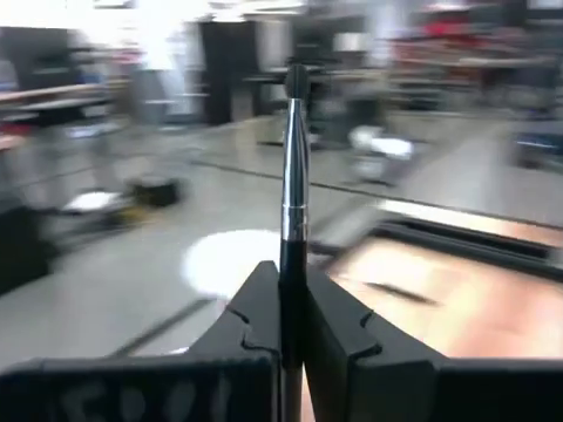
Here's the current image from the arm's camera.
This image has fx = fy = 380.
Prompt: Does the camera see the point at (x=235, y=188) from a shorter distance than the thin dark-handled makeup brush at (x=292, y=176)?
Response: no

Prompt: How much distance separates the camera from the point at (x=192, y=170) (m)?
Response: around 4.090 metres

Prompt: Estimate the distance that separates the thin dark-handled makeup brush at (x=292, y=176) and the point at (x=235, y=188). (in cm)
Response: around 343.2 centimetres

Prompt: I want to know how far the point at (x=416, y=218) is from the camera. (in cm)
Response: around 72.7 centimetres

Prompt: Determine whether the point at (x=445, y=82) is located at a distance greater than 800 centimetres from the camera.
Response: no

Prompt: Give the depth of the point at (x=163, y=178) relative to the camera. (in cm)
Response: around 328.9 centimetres

